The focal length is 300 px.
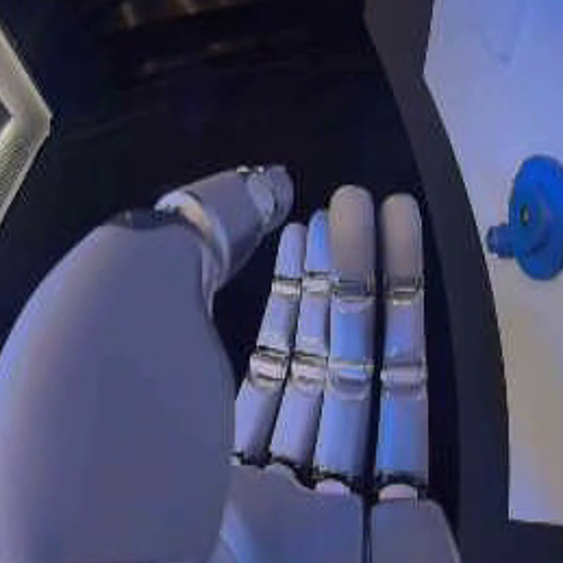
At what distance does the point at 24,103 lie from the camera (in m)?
1.05

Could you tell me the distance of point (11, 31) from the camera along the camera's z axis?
36.76 inches

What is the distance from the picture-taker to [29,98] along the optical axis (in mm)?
1076

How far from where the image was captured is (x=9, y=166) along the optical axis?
1.00 meters

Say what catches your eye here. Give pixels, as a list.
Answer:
- gear [540,216]

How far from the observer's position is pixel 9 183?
1004mm

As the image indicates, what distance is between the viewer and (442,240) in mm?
371
